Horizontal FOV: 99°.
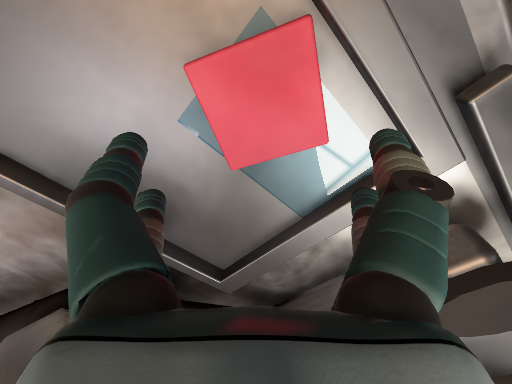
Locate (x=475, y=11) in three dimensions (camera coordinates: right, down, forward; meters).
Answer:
(0.168, -0.138, 0.167)

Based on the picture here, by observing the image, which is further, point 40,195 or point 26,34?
point 40,195

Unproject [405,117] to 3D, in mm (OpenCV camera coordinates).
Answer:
(124, -62, 182)

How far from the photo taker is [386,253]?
0.049 meters

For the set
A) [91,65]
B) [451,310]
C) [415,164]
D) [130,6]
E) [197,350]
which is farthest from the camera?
[451,310]

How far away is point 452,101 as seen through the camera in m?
0.207

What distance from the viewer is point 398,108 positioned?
177mm

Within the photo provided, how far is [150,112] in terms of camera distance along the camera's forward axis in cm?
19.9

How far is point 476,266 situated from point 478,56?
0.738 feet

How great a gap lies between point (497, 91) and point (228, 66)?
21.9 cm

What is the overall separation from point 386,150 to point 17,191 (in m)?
0.338

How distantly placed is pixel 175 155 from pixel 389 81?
0.199 m

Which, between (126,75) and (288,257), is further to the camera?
(288,257)

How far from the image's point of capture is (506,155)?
213 millimetres

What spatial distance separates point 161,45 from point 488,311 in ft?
1.498

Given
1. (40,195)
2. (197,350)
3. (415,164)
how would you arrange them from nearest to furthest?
(197,350)
(415,164)
(40,195)

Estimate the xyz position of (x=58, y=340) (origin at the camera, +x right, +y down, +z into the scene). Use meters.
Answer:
(-0.029, 0.022, 0.033)

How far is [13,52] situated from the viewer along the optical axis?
6.76 inches

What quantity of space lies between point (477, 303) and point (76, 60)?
477 millimetres

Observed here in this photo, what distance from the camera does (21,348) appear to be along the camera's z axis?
0.207m

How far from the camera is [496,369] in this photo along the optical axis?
47.4cm

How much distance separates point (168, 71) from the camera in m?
0.179

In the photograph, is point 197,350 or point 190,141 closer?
point 197,350
